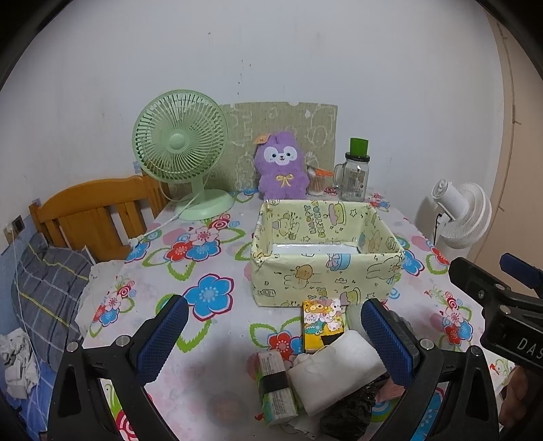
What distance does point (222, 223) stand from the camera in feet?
1.598

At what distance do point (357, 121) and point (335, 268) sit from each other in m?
0.560

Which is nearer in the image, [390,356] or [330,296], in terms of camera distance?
[390,356]

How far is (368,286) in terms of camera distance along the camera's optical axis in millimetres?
250

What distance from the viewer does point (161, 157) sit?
36.8 centimetres

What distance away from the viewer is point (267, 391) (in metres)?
0.145

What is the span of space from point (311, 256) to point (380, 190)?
2.053 feet

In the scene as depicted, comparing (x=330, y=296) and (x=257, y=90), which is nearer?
(x=330, y=296)

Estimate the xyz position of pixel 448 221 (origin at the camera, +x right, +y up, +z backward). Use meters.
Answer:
(0.679, 0.063, -0.598)

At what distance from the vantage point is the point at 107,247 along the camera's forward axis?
2.285 ft

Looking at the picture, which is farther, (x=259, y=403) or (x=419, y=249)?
(x=419, y=249)

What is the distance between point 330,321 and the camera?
0.238 meters

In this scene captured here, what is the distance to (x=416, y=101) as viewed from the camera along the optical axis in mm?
503

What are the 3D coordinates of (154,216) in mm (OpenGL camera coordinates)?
(-410, 70, -634)

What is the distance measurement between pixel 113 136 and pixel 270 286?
2.377 ft

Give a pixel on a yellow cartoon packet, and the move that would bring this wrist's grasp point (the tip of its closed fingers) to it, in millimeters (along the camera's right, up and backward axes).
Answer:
[324, 322], offset (62, -70, -105)

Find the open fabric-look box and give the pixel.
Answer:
(326, 251)

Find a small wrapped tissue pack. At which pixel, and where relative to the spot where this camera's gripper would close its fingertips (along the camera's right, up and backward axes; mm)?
(275, 383), offset (2, -95, -21)

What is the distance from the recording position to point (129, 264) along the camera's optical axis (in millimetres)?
359

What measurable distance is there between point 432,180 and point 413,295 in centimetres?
68.9

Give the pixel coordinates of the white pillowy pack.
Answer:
(334, 368)
